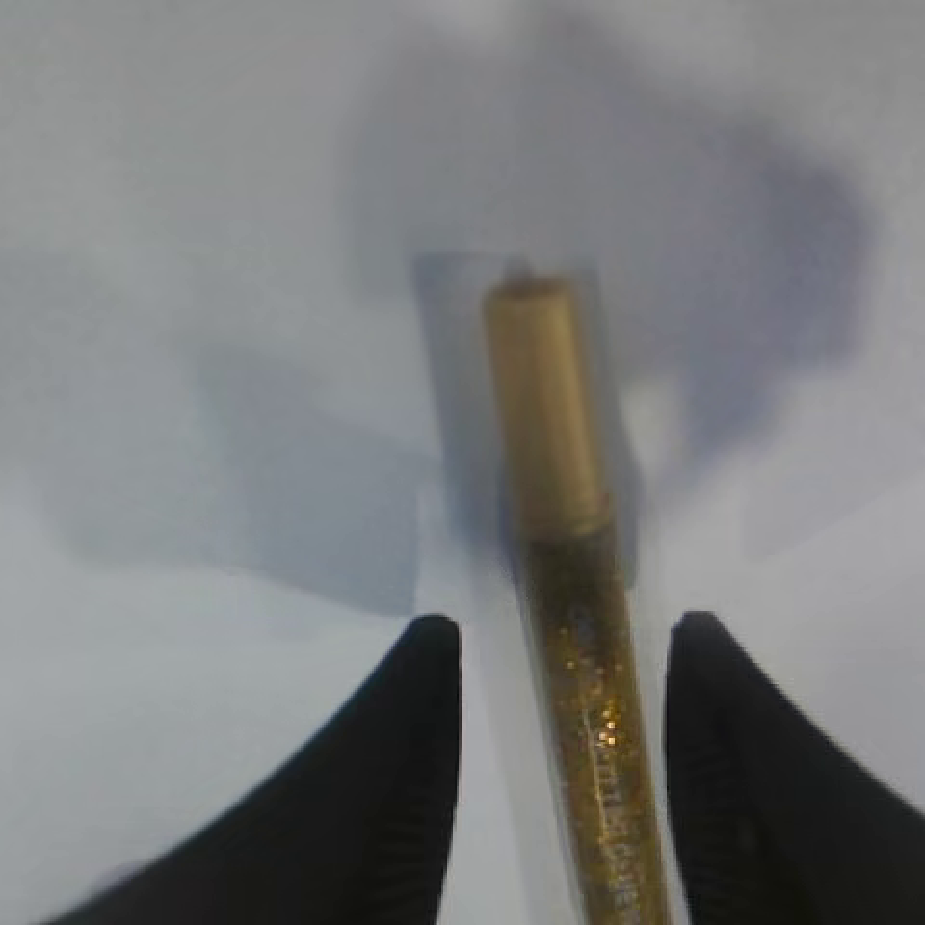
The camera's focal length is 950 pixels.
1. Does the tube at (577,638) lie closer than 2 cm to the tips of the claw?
Yes.
